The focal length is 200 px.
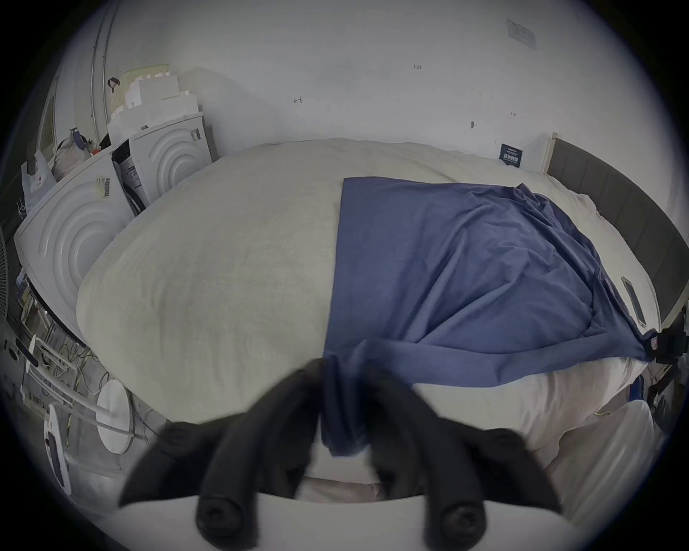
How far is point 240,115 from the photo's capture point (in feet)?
2.901

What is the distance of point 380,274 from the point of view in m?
0.221

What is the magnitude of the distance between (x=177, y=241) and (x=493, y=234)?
22.29 inches

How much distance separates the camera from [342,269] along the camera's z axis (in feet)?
0.758

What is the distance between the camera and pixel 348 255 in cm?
24.5

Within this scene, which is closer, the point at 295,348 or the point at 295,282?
the point at 295,348

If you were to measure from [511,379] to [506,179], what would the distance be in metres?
0.731

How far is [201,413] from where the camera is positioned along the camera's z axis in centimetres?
12.5

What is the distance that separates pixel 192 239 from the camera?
0.306 m

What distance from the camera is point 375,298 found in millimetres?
201

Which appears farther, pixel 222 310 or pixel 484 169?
pixel 484 169

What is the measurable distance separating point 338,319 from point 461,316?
12.0 cm

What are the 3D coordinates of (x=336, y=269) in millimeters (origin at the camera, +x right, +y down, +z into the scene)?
(-9, -8, 232)

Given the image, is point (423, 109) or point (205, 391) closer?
point (205, 391)

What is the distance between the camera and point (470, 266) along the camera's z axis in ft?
0.721

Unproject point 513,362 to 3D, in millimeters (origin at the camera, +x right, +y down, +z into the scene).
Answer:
(162, 82, 139)

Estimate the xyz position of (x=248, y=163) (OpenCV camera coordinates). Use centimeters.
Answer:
(-36.6, -42.8, 64.2)

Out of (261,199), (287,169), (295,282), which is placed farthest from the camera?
(287,169)

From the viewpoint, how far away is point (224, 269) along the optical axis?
0.244m

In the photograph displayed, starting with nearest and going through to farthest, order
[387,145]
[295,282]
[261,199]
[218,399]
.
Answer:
[218,399], [295,282], [261,199], [387,145]

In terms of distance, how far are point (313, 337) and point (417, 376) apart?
0.316ft

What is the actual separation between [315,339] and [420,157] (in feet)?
2.345

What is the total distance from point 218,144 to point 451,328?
1.592 metres
